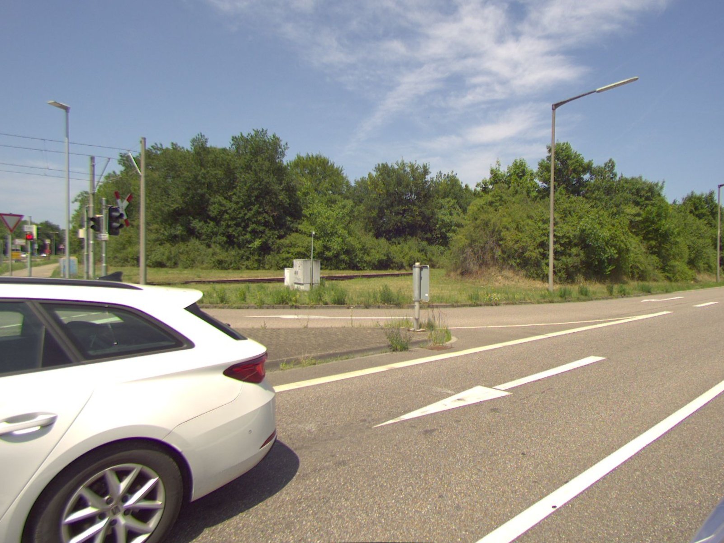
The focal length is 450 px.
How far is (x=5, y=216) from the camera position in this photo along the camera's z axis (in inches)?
718

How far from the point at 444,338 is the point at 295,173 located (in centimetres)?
5127

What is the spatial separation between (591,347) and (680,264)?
3591 cm

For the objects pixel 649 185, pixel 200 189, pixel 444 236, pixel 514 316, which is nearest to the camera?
pixel 514 316

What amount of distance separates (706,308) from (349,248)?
3275 centimetres

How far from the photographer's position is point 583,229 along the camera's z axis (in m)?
28.2

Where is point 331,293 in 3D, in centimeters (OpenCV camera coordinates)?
(-111, 78, 1630)

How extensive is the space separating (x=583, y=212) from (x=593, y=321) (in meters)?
18.8

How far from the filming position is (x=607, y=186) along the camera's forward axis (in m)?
31.7

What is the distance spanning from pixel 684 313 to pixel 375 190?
55.8 meters

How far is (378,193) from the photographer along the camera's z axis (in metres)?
59.6

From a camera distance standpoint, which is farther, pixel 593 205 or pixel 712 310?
pixel 593 205

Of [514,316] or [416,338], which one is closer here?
[416,338]

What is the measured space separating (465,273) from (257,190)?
74.7 feet

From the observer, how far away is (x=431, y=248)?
5220 cm

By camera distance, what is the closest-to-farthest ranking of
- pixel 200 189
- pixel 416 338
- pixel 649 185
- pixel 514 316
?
pixel 416 338, pixel 514 316, pixel 649 185, pixel 200 189

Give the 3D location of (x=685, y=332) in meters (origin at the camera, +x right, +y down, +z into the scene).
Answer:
(7.18, 1.32, 9.65)

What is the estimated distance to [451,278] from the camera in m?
29.2

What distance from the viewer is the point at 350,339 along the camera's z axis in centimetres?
846

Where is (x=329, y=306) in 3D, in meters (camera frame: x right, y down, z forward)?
(-1.14, 1.18, 15.81)

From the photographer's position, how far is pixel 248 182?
1667 inches

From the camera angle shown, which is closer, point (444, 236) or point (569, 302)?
point (569, 302)

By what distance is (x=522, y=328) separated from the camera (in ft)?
35.2
